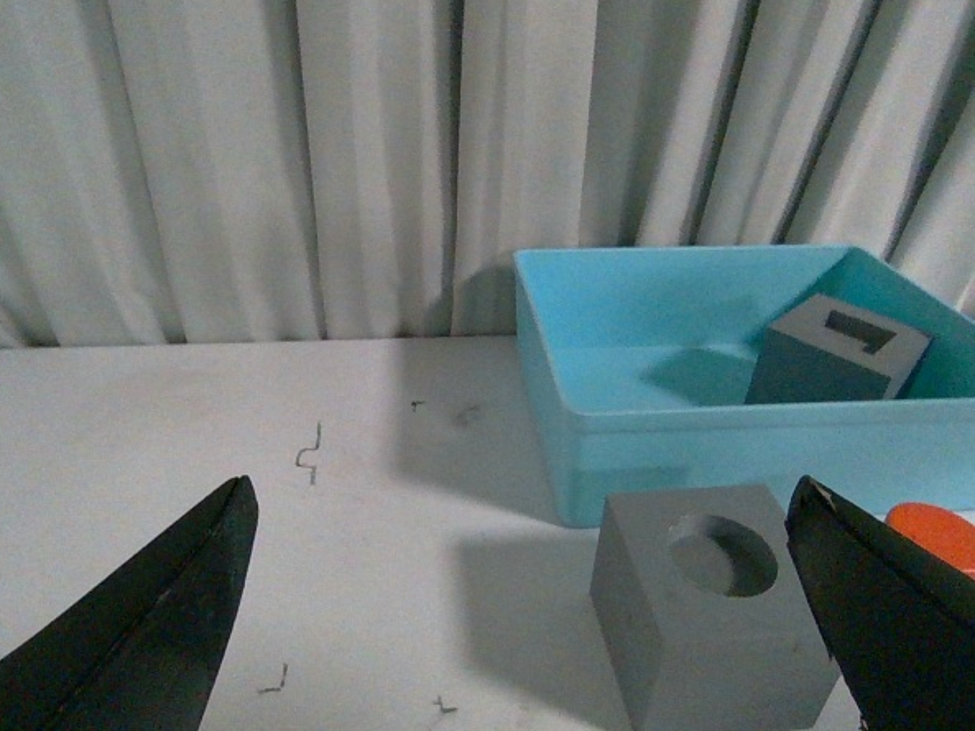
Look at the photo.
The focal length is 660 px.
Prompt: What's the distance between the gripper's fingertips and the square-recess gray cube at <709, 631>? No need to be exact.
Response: The gap is 9 in.

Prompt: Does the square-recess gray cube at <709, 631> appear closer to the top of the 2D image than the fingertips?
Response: No.

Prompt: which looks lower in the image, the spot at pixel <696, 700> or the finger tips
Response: In the image, the spot at pixel <696, 700> appears lower than the finger tips.

